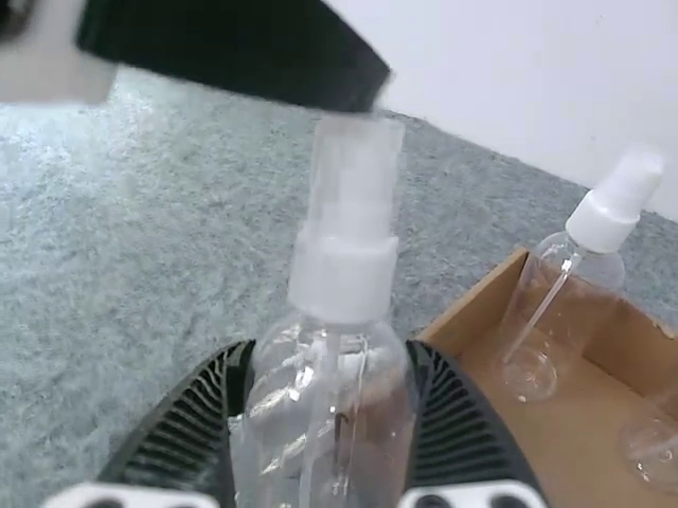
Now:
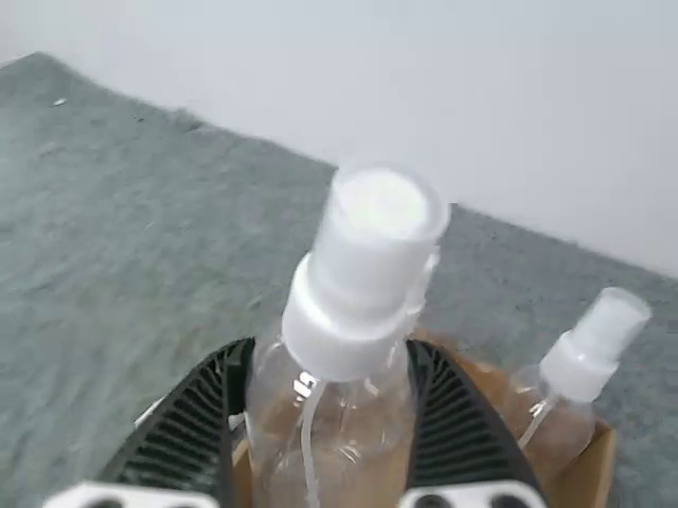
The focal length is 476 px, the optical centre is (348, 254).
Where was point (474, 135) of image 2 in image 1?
[652, 123]
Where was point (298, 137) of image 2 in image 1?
[452, 115]
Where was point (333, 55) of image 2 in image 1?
[509, 31]
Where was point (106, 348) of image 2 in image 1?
[266, 262]
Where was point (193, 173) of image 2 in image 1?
hidden
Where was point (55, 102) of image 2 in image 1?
hidden
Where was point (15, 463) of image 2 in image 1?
[180, 338]
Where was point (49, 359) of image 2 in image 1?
[216, 261]
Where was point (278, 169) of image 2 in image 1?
[428, 143]
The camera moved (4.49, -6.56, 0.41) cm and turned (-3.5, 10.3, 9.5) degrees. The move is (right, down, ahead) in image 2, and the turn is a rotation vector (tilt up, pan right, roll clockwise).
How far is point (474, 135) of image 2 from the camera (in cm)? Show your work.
Match in image 1: (652, 123)
Lens distortion: small
Corrected for the turn = (652, 123) rotated by (3.5, -10.3, -9.5) degrees = (523, 65)
Disparity in y = 65 − 135 = -70 px
Pixels from centre = 65 − 254 = -189 px
Depth = (focal length × move down − pixels from centre × move ahead) ÷ disparity = (476 × (-6.56) − (-189) × 0.41) ÷ (-70) = (-3122.56 − (-77.49)) ÷ (-70) = -3045.07 ÷ (-70) = 43.5 cm
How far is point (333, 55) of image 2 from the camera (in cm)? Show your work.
Match in image 1: (509, 31)
Lens distortion: small
Corrected for the turn = (509, 31) rotated by (3.5, -10.3, -9.5) degrees = (382, -13)
Disparity in y = -13 − 55 = -68 px
Pixels from centre = -13 − 254 = -267 px
Depth = (focal length × move down − pixels from centre × move ahead) ÷ disparity = (476 × (-6.56) − (-267) × 0.41) ÷ (-68) = (-3122.56 − (-109.47)) ÷ (-68) = -3013.09 ÷ (-68) = 44.3 cm
